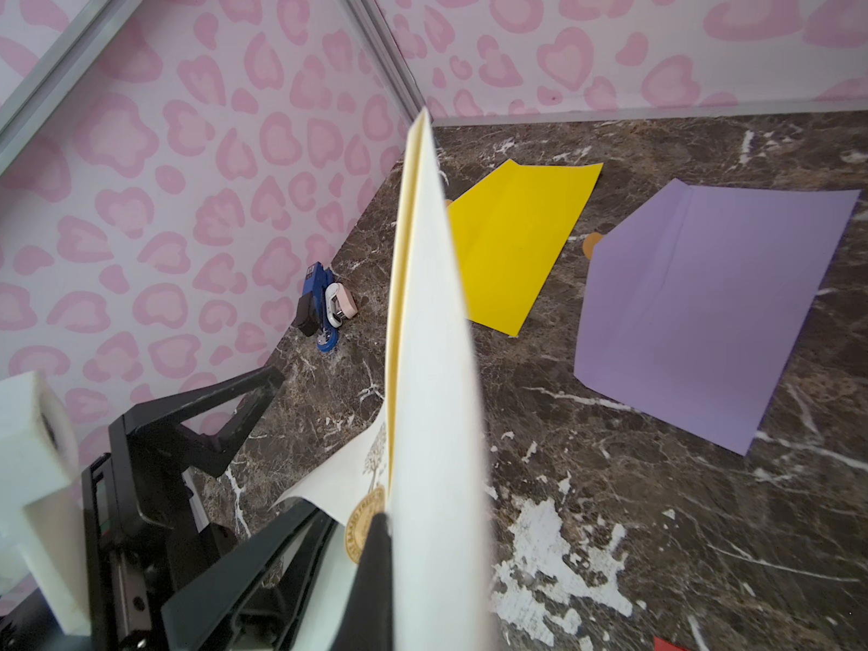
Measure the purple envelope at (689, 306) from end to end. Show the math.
Physical size ≈ 21.8 cm
Endpoints: (644, 411), (741, 189)
Size in pixels = √((741 − 644)² + (411 − 189)²) = 242 px
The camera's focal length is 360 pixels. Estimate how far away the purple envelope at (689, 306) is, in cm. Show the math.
Depth = focal length × physical size ÷ size in pixels = 360 × 21.8 ÷ 242 = 32.4 cm
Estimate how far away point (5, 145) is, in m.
0.38
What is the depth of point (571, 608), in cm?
27.5
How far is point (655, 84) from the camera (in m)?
0.43
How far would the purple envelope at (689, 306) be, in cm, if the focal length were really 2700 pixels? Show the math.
Depth = focal length × physical size ÷ size in pixels = 2700 × 21.8 ÷ 242 = 243.2 cm
